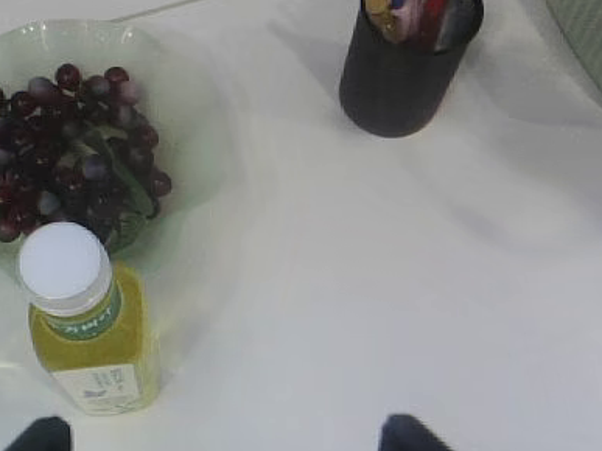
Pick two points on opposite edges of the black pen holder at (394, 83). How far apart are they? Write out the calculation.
Physical size ≈ 7.4 cm
Opposite edges: (352, 40), (456, 67)
Apparent size = √((456 − 352)² + (67 − 40)²) = 107 px
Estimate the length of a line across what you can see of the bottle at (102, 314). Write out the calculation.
Physical size ≈ 6.1 cm
Opposite edges: (29, 331), (143, 305)
Apparent size = √((143 − 29)² + (331 − 305)²) = 117 px
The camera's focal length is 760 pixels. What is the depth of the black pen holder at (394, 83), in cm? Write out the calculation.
Depth = focal length × physical size ÷ apparent size = 760 × 7.4 ÷ 107 = 52.6 cm
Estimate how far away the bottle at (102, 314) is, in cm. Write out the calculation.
Depth = focal length × physical size ÷ apparent size = 760 × 6.1 ÷ 117 = 39.6 cm
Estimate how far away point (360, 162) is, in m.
0.59
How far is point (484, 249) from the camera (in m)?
0.56
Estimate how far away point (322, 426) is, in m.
0.52
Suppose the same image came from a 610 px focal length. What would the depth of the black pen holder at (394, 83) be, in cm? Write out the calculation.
Depth = focal length × physical size ÷ apparent size = 610 × 7.4 ÷ 107 = 42.2 cm
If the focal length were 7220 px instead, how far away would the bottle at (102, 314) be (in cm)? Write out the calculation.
Depth = focal length × physical size ÷ apparent size = 7220 × 6.1 ÷ 117 = 376.4 cm
